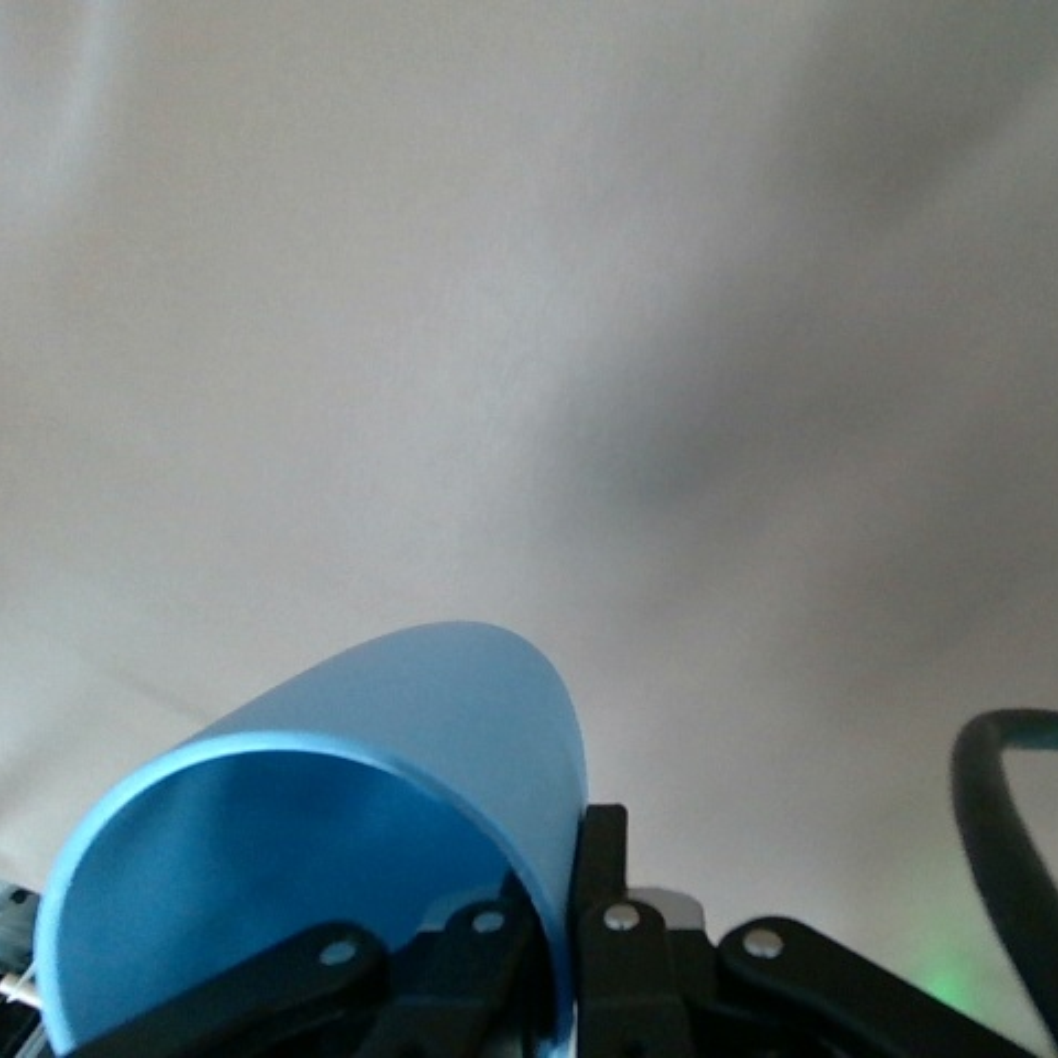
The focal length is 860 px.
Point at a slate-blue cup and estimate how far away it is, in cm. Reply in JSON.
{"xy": [375, 794], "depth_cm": 19.2}
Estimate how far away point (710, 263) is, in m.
0.314
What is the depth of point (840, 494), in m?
0.368
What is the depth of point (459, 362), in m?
0.373
